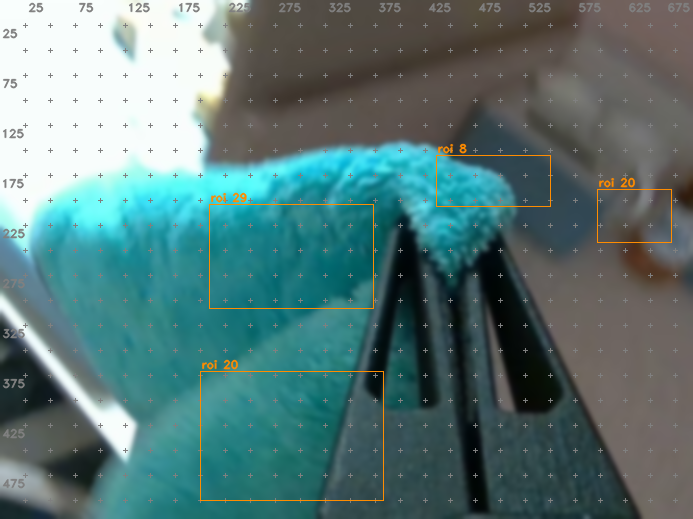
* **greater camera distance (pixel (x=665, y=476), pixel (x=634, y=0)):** pixel (x=634, y=0)
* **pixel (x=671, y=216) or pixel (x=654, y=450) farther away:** pixel (x=671, y=216)
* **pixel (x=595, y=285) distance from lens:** 600 millimeters
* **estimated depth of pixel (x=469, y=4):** 470 millimeters
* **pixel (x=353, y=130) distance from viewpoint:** 438 millimeters
